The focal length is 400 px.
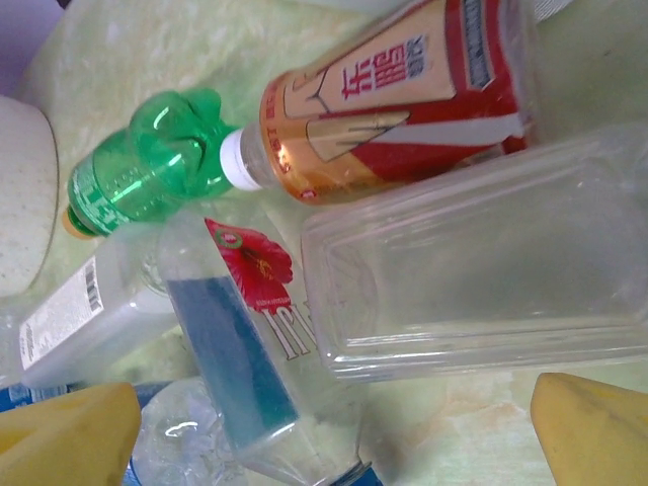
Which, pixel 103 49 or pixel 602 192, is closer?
pixel 602 192

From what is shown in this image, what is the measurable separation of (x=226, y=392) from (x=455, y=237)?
0.113m

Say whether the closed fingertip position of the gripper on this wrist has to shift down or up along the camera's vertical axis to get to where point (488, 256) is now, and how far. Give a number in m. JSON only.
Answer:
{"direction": "up", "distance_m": 0.033}

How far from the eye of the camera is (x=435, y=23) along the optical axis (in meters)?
0.111

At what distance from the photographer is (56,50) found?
41.9cm

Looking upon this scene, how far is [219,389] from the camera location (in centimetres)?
16.5

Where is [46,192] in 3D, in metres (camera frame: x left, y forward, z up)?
(0.278, 0.386, 0.050)

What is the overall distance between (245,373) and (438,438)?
8.5 centimetres

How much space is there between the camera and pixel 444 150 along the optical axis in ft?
0.383

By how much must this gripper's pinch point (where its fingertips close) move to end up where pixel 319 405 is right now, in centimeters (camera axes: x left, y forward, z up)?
(0.5, 5.8, -2.5)

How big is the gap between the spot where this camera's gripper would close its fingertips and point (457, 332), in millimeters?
38

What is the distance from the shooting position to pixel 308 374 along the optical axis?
0.502 ft

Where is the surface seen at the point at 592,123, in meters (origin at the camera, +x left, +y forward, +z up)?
(-0.093, 0.137, 0.042)

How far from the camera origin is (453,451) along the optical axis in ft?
0.522

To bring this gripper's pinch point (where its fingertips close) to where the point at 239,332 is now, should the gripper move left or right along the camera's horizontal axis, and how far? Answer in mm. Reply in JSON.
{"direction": "left", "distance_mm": 37}

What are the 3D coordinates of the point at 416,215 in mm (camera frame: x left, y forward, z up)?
(-26, 112, 8)

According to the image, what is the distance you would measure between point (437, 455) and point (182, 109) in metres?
0.197

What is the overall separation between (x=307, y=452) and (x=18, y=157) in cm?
39.4

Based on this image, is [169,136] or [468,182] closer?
[468,182]

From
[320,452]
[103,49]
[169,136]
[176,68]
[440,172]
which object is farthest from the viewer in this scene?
[103,49]

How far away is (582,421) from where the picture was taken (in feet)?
0.247

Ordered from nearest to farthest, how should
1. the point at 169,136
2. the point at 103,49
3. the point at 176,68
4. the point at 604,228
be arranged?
the point at 604,228, the point at 169,136, the point at 176,68, the point at 103,49

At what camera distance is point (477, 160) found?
116 mm

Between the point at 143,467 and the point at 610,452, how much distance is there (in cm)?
19.8

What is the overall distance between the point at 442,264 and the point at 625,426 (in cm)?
5.3

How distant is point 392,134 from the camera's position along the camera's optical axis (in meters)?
0.122

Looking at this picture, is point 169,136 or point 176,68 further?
point 176,68
